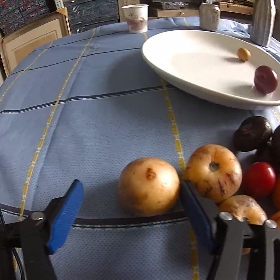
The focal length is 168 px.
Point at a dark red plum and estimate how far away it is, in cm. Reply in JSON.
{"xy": [266, 79], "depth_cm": 15.9}
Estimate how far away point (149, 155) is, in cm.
15.7
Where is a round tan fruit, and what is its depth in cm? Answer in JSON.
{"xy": [149, 186], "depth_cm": 10.0}
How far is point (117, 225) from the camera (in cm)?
12.0
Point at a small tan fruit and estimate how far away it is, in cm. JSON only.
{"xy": [244, 54], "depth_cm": 22.4}
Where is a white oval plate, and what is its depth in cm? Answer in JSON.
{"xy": [190, 63], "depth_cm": 24.3}
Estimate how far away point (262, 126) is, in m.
0.117
